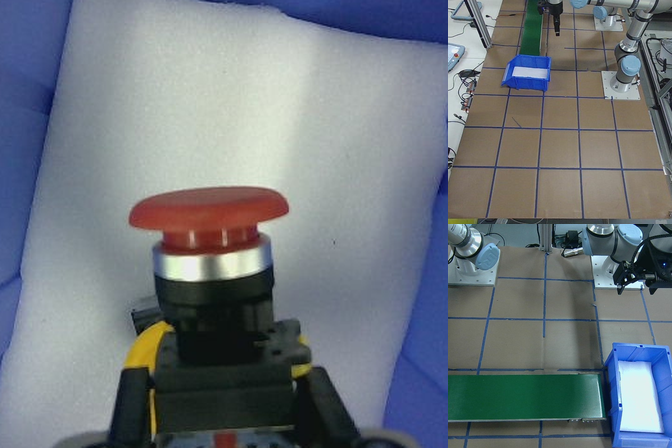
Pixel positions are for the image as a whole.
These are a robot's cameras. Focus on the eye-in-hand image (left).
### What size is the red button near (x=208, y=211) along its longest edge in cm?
3.8 centimetres

